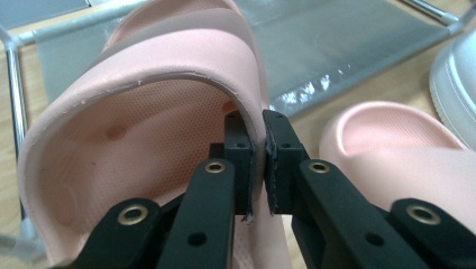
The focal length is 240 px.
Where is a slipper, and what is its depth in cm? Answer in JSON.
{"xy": [119, 138], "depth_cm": 14.0}
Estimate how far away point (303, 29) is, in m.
0.297
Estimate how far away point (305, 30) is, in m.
0.296
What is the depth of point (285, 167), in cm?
8.3
